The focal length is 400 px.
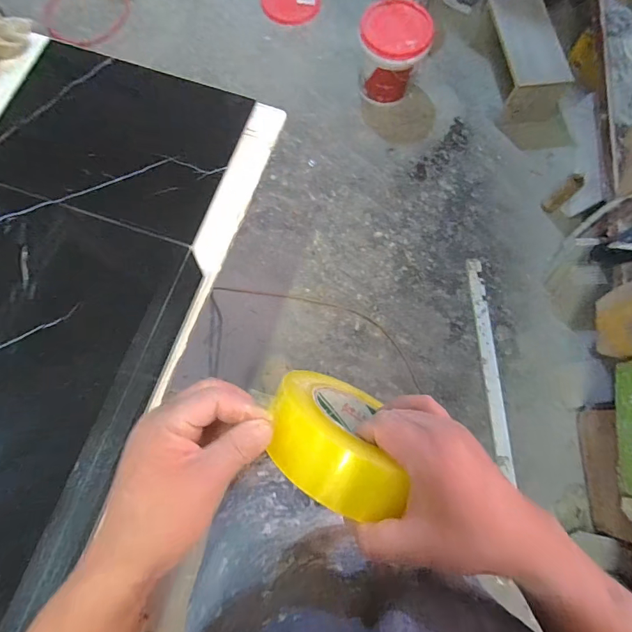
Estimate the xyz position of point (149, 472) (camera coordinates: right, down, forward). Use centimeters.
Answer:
(-10.1, 9.5, 24.8)

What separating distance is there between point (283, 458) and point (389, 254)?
1.321 m

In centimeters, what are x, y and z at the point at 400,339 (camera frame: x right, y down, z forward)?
(30.7, 8.4, 146.3)

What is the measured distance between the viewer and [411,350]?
1.453 meters

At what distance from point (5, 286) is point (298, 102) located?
147.8 centimetres

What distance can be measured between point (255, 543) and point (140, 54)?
1858 mm

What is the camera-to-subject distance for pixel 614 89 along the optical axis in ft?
4.398

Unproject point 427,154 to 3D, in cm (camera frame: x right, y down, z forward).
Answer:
(45.5, -65.9, 162.8)

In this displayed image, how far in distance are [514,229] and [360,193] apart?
638 millimetres

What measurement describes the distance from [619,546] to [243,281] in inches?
55.82

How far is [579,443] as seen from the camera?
53.67 inches

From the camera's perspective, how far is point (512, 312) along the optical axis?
1.542 metres

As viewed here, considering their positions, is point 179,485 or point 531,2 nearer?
point 179,485

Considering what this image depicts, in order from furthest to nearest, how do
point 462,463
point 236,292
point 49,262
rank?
point 236,292, point 49,262, point 462,463

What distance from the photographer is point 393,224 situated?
1.560 metres

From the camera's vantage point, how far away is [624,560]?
119.0cm

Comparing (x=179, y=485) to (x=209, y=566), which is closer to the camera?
(x=179, y=485)

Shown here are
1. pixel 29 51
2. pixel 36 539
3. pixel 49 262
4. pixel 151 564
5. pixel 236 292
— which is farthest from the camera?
pixel 236 292

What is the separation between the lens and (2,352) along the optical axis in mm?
526

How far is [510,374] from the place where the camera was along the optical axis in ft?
5.029

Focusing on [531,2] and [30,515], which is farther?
[531,2]

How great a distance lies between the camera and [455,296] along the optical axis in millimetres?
1494

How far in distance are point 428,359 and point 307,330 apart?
44.2cm
